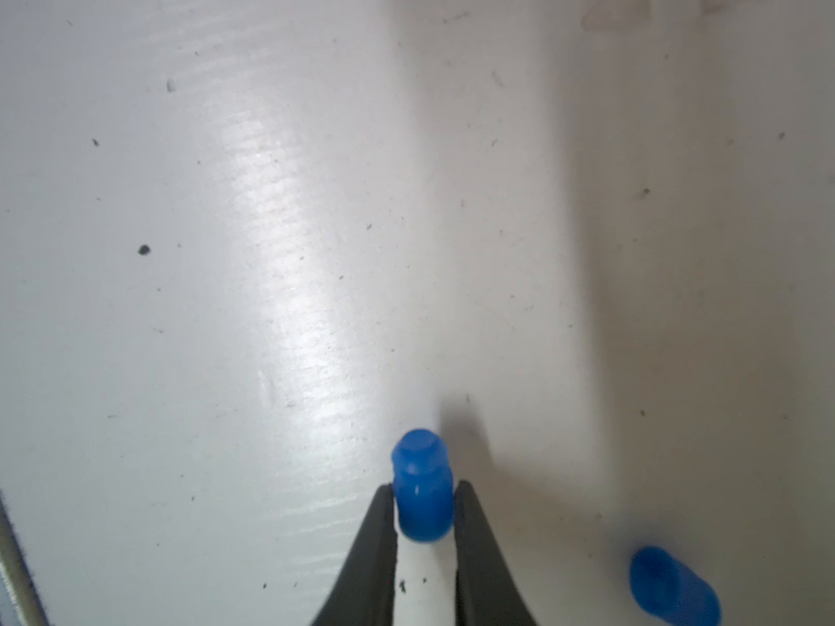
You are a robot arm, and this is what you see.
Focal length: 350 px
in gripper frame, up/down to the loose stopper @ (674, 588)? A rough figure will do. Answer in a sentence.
You need 2 cm down.
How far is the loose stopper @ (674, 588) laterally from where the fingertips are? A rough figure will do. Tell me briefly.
Close to 7 cm right.
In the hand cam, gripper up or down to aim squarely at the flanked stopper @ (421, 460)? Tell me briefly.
Up, in its own frame.
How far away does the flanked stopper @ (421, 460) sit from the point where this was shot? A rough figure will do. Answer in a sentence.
The depth is 9 cm.
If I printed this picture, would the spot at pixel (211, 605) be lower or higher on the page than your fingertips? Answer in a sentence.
The spot at pixel (211, 605) is lower in the picture.
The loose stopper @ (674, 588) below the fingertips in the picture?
Yes.
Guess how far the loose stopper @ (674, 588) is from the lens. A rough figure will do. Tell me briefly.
Maybe 10 cm.
